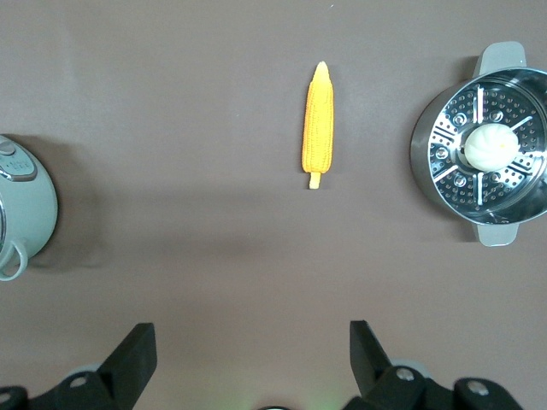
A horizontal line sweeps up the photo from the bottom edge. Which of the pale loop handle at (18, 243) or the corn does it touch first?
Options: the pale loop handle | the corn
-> the pale loop handle
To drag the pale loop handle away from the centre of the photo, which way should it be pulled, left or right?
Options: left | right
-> left
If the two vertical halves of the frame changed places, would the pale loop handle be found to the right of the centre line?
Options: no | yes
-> yes
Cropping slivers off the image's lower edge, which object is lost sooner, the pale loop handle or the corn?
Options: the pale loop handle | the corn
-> the pale loop handle
